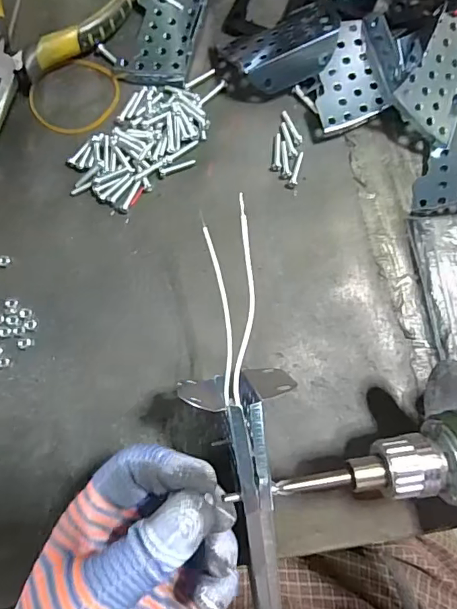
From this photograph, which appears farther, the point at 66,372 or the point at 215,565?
the point at 66,372

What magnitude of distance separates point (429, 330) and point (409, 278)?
0.032 metres

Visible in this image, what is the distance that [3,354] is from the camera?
26.8 centimetres

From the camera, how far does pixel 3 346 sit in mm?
268

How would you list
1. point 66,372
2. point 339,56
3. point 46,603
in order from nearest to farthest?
point 46,603, point 66,372, point 339,56

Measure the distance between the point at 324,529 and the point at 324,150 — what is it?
21.9 cm

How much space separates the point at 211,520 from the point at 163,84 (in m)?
0.252

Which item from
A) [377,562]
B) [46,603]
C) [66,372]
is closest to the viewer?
[46,603]

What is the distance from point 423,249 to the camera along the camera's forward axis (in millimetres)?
286

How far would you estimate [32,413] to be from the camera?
0.265 m

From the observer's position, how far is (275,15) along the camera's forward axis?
312 millimetres

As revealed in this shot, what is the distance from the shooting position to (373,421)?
268mm

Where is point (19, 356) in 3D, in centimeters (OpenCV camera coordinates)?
(-12.2, 3.0, 26.9)

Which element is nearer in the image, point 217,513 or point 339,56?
point 217,513

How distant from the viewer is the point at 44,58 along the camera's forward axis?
283 millimetres

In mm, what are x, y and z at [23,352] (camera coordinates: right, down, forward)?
(-120, 28, 270)

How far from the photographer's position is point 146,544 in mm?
183

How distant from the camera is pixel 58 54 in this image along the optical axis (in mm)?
287

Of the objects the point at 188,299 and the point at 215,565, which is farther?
the point at 188,299

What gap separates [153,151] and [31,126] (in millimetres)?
79

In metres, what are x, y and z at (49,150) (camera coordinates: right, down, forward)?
(-0.111, -0.095, 0.289)

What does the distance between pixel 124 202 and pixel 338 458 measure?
19.4cm

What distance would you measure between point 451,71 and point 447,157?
5.0 cm
